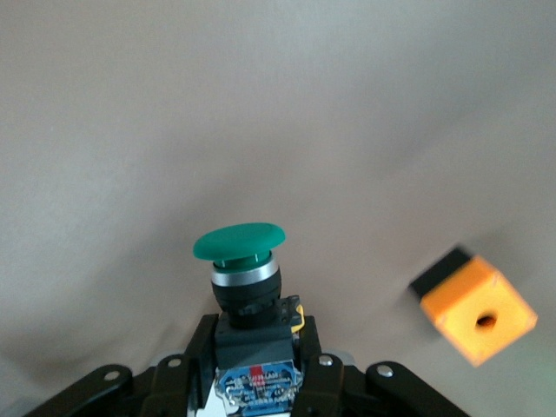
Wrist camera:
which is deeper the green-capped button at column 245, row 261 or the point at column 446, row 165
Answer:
the point at column 446, row 165
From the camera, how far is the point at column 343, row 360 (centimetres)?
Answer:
36.4 centimetres
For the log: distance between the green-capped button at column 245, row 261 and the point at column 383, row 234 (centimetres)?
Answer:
24.7 centimetres
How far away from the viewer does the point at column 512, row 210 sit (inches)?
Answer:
13.9 inches
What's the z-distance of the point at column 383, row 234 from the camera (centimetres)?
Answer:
35.2 centimetres
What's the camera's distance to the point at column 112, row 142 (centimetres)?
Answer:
30.2 centimetres
